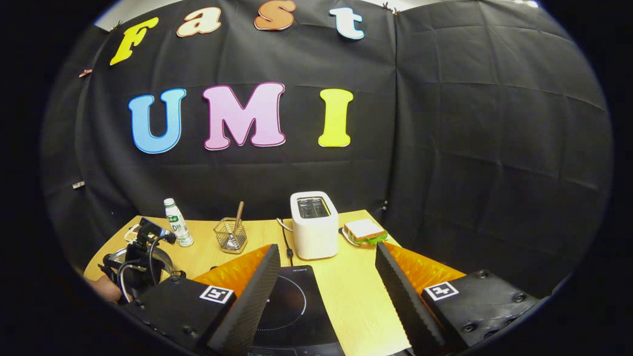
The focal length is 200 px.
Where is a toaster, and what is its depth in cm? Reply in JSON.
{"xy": [314, 225], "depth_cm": 48.0}
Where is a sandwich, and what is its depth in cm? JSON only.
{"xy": [364, 230], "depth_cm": 58.9}
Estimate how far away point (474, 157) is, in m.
0.678
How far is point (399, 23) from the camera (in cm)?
95.9
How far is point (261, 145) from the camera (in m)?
0.849
